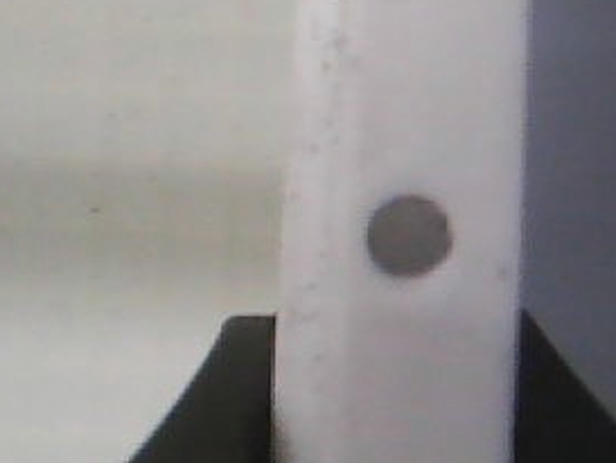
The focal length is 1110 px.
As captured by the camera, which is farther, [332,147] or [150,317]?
[150,317]

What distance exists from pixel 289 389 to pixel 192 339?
8.47 inches

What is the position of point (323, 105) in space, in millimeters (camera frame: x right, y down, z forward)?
(1, -9, 83)

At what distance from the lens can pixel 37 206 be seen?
1.029 feet

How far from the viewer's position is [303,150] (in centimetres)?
8.4

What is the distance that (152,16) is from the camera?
311 millimetres

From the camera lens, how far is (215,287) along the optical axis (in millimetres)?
307

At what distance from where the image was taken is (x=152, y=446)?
3.76 inches

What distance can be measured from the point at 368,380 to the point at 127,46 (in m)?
0.241

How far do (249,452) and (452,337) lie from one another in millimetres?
22

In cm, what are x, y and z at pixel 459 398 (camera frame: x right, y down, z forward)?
(1.2, 1.3, 8.7)

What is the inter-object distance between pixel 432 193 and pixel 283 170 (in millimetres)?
225

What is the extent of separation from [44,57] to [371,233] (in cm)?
25.1

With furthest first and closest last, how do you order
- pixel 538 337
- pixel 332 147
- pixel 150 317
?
pixel 150 317 → pixel 538 337 → pixel 332 147

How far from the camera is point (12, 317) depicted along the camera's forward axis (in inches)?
12.31

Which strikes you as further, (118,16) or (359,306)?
(118,16)

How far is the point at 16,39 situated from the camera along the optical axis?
1.040 feet

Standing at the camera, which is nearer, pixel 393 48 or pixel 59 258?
pixel 393 48

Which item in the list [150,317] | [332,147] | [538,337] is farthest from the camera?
[150,317]

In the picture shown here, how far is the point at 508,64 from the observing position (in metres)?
0.082

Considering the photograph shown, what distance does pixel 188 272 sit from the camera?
308 mm

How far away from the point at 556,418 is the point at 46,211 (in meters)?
0.232

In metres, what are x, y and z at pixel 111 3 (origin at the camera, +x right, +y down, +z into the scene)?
(-0.055, -0.064, 0.313)
